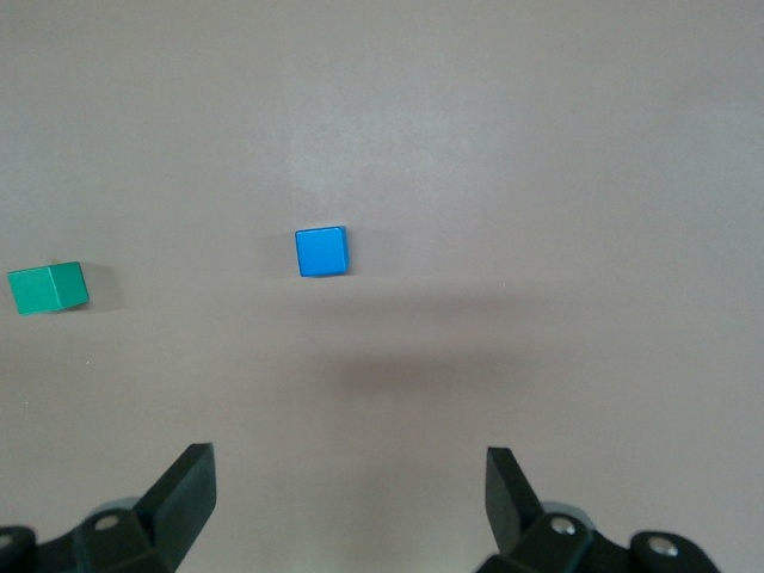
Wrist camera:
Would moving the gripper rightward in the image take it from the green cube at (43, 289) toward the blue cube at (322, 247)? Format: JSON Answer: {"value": "yes"}
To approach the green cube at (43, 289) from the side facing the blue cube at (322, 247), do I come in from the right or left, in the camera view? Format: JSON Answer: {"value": "right"}
